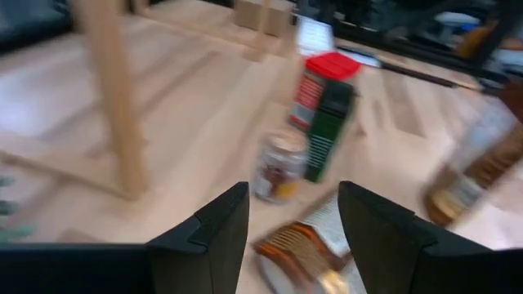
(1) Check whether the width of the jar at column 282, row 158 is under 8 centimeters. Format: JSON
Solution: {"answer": true}
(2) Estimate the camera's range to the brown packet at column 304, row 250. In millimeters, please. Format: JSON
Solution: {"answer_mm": 178}
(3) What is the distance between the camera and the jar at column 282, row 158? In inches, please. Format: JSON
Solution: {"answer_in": 7.8}
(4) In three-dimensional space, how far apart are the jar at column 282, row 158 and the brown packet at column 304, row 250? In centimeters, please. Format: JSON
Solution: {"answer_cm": 6.6}
